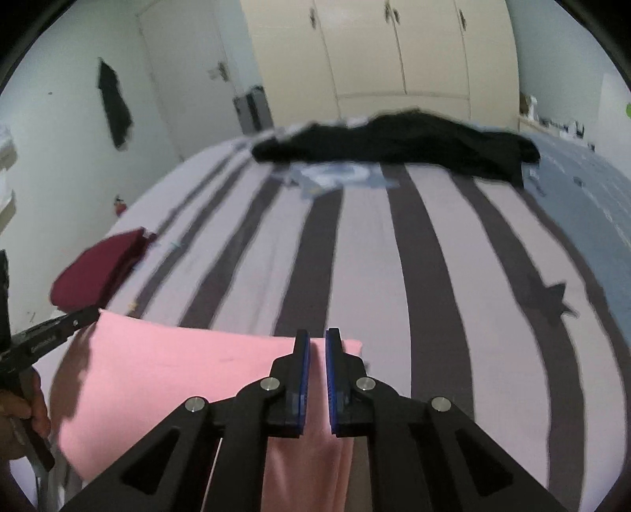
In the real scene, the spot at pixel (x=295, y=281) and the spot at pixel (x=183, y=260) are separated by 17.1 cm, point to point.
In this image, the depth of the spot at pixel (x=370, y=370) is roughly 14.5 cm.
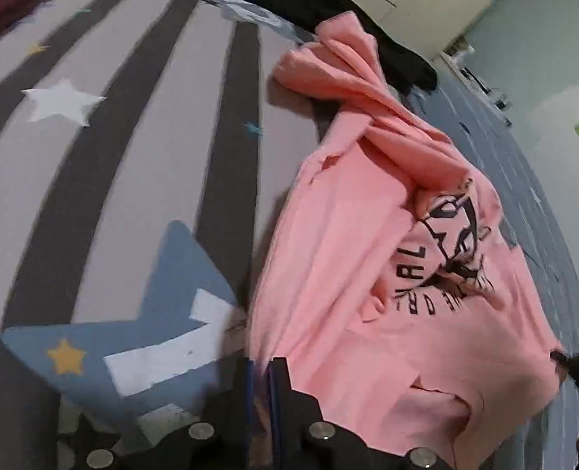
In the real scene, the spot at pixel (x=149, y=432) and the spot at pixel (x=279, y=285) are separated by 9.8 cm, point to point.
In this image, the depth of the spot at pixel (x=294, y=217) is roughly 19.6 cm.
